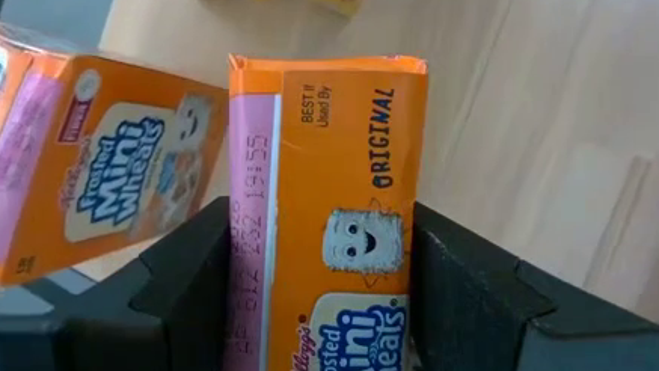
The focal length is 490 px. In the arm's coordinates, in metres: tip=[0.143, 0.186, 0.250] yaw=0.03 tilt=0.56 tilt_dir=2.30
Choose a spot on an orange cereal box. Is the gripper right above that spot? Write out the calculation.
Orange cereal box: pixel (332, 163)
Spot straight below the gripper: (319, 220)
Gap right in the picture ≈ 0.011 m
Gap up in the picture ≈ 0.012 m
Picture right, in the arm's axes = (cos(yaw), sin(yaw)) = (cos(0.03), sin(0.03)) = (1.000, 0.030)
Picture up, in the arm's axes = (-sin(yaw), cos(yaw)) = (-0.030, 1.000)
Move = gap right × picture right + gap up × picture up = 0.011 × (1.000, 0.030) + 0.012 × (-0.030, 1.000) = (0.011, 0.012) m
Goal = tip + move = (0.143, 0.186) + (0.011, 0.012) = (0.154, 0.198) m
Length of the move = √(0.011² + 0.012²) = 0.016 m
Lined up (within 0.02 m)? 0.016 < 0.02, so yes
